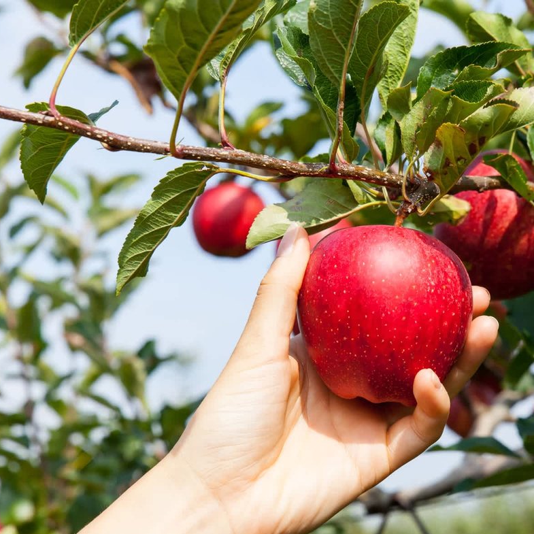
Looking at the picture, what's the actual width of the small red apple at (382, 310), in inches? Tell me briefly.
3.0 inches

